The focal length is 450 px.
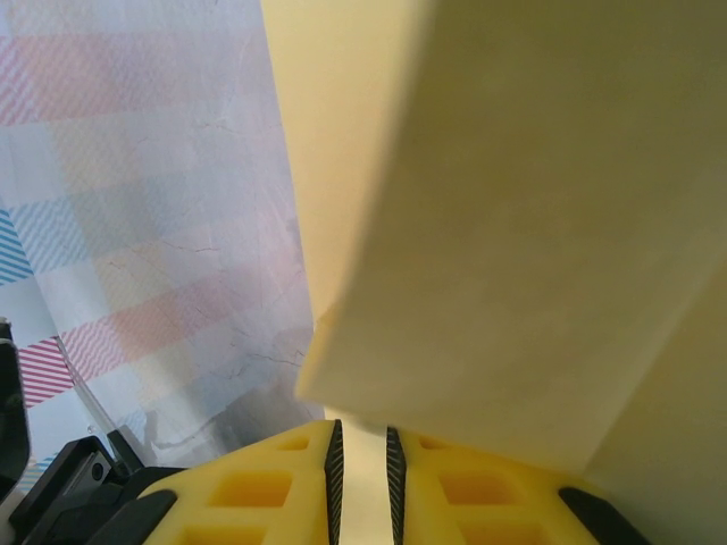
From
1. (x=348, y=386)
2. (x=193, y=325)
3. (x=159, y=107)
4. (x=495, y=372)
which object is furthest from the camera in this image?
(x=193, y=325)

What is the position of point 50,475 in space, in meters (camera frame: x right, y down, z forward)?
(-0.100, 0.066, 0.144)

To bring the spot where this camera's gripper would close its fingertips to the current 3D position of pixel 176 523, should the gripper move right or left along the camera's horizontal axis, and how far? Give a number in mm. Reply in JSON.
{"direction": "left", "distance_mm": 24}

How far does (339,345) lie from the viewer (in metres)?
0.08

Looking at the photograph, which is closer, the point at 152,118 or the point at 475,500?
the point at 475,500

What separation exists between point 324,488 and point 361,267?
3.4cm

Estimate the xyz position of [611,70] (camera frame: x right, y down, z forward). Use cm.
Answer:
(2.4, -1.9, 4.2)

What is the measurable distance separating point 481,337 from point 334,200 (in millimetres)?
32

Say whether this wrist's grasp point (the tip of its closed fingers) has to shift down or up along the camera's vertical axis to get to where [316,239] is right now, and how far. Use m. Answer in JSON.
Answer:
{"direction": "up", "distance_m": 0.041}

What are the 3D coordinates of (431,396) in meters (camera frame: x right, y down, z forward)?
(0.012, 0.020, 0.072)

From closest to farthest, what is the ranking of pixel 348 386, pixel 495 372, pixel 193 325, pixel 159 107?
1. pixel 495 372
2. pixel 348 386
3. pixel 159 107
4. pixel 193 325

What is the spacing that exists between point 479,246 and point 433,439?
39 mm

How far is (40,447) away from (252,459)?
0.70 meters

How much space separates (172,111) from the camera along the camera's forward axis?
0.11 meters

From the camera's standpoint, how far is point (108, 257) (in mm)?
217

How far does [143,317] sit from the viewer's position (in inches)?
8.23

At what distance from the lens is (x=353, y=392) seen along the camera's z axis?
0.283 ft

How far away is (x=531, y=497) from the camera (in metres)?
0.06

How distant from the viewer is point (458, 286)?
6.1 centimetres

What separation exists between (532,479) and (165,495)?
0.171ft

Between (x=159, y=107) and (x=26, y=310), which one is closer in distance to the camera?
(x=159, y=107)

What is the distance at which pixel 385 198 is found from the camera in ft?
0.21

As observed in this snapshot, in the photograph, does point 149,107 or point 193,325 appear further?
point 193,325

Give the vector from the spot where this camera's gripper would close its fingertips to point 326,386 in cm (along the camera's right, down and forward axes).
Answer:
(-0.8, -1.2, 0.0)

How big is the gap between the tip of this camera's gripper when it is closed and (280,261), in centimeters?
4.4

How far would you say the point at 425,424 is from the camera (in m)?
0.08

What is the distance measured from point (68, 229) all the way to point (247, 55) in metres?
0.23
